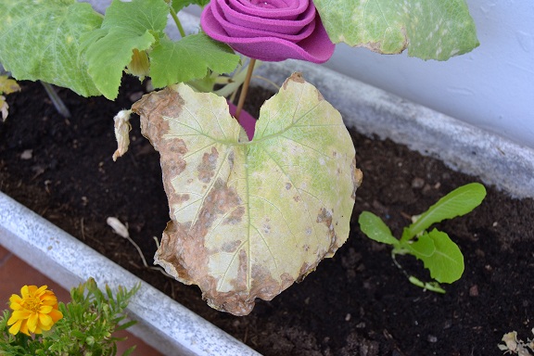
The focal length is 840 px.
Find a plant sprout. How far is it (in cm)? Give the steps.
Location: (429, 239)
Edge pixels: (391, 256), (485, 196)
Size in pixels = sqrt((485 - 391)**2 + (256 - 196)**2) = 112 px
Actual size ~ 7.7 cm
Depth = focal length * actual size / size in pixels = 840 * 7.7 / 112 = 57.8 cm
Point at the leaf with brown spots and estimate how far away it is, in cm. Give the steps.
Location: (249, 190)
Edge pixels: (222, 97), (251, 309)
Size in pixels = sqrt((251 - 222)**2 + (309 - 97)**2) = 214 px
Actual size ~ 12.7 cm
Depth = focal length * actual size / size in pixels = 840 * 12.7 / 214 = 49.9 cm
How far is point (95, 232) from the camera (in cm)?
65.6
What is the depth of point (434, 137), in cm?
66.1
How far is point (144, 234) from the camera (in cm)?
65.4
